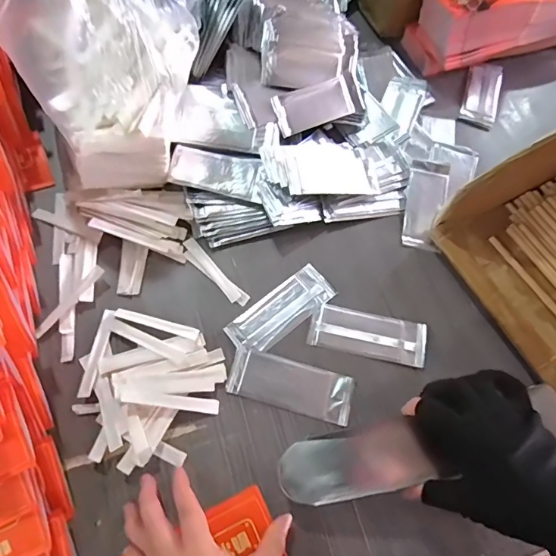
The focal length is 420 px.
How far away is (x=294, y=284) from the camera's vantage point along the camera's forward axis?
1.556 feet

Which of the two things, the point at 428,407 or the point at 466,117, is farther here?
the point at 466,117

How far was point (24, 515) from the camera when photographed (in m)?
0.337

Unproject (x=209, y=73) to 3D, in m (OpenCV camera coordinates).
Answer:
(-0.090, -0.267, 0.555)

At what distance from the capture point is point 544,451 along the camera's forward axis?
0.322 meters

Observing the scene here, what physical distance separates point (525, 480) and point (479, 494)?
3.5cm

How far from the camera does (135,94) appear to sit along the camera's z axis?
1.388 ft

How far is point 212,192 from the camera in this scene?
488 mm

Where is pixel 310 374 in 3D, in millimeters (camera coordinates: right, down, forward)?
(34, 99, 435)

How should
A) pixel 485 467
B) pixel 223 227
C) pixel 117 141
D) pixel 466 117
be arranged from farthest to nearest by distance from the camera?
pixel 466 117 > pixel 223 227 > pixel 117 141 > pixel 485 467

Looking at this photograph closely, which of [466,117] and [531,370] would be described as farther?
[466,117]

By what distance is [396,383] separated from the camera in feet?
1.433

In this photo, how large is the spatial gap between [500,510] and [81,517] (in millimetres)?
343

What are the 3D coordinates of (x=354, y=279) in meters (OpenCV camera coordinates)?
(0.087, 0.002, 0.485)

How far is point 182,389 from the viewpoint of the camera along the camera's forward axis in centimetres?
41.0

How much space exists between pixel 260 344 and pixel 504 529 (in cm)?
25.5

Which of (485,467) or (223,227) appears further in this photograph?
(223,227)

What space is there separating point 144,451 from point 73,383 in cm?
10.1

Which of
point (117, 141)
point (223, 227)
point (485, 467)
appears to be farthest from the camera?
point (223, 227)

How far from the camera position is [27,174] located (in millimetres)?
493

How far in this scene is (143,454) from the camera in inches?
14.96

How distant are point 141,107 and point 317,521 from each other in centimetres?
43.1

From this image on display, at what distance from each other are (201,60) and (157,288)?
293 millimetres
